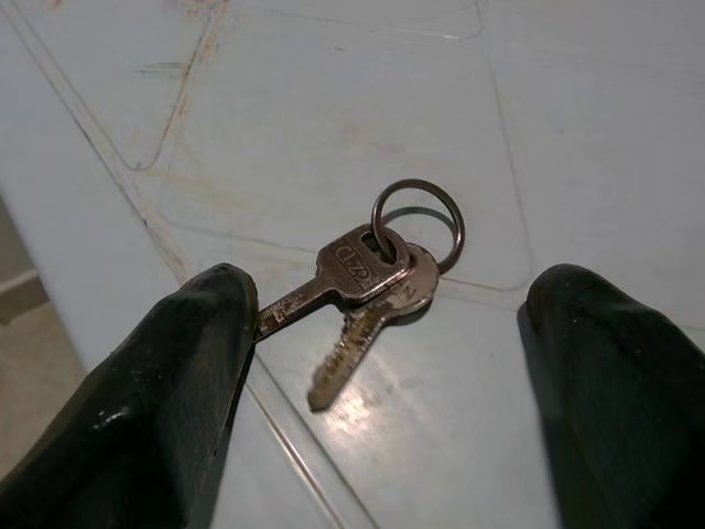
Tell me if the surface at x=181, y=112 is beyond 60mm from the camera. Return a boolean.
true

Less than 50mm from the camera: is that where the keys at x=369, y=282 is? Return a boolean.
false

dist the surface at x=595, y=385 to the keys at x=369, y=282? Answer in a sentence.
Between the surface at x=595, y=385 and the keys at x=369, y=282, the distance is 50mm.

What distance separates the surface at x=165, y=140 from the camera? Answer in a sentence.
The estimated depth of the surface at x=165, y=140 from the camera is 135mm.

If I'm looking through this camera, how far away is the surface at x=118, y=22? Answer in a sentence.
Looking through the camera, the surface at x=118, y=22 is about 169mm away.

